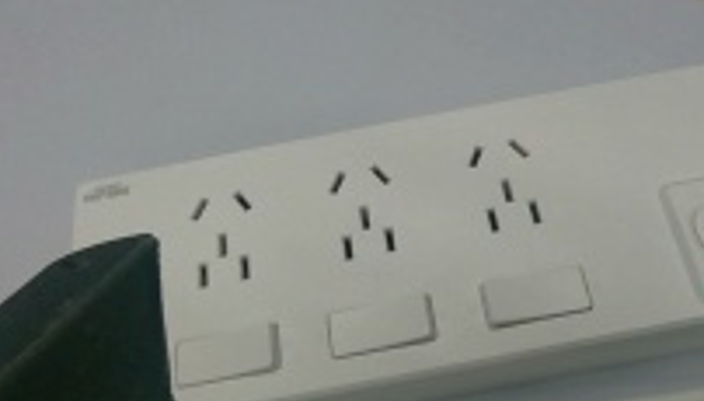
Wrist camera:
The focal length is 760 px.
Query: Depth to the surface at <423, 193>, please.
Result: Around 232 millimetres
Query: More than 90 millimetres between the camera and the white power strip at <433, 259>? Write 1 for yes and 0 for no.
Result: 1
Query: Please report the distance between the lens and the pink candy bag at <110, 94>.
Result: I don't see a pink candy bag.
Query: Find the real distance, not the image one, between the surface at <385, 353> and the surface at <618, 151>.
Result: Around 94 millimetres
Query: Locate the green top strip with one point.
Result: I don't see any green top strip in this image.
